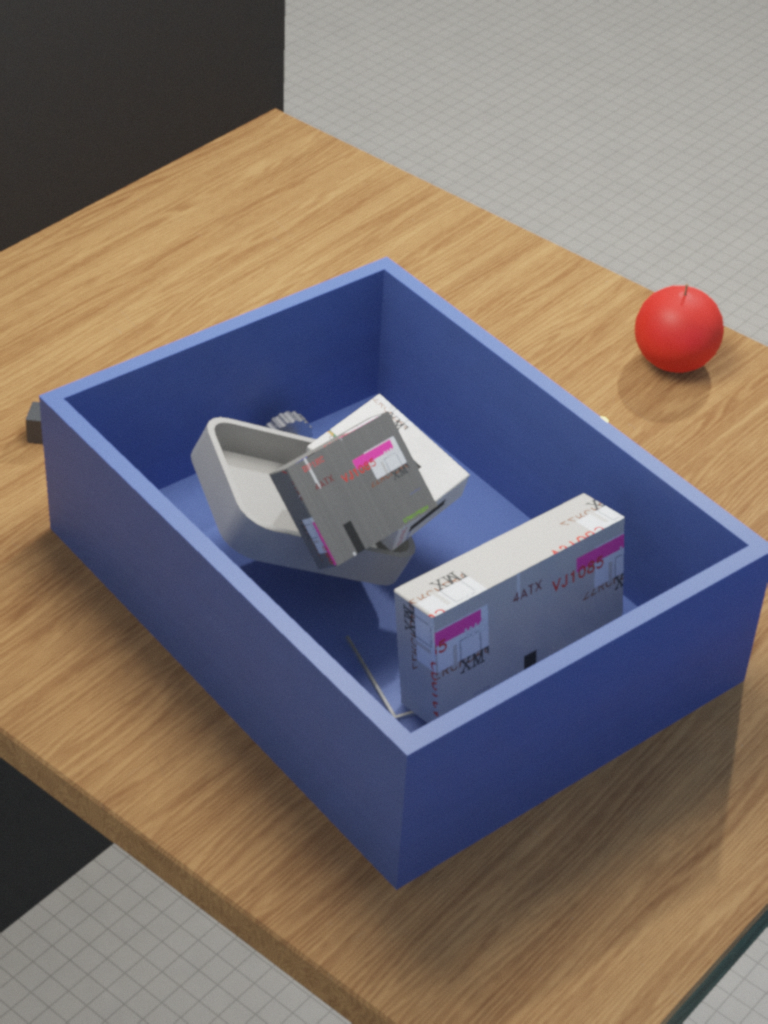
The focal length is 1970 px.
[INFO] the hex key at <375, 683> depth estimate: 1.3m.
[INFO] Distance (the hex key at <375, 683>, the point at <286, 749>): 0.1m.
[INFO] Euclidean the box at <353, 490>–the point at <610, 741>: 0.2m.
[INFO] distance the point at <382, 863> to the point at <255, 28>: 0.9m.
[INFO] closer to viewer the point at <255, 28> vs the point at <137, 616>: The point at <137, 616>.
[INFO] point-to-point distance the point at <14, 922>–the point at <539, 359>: 1.0m.
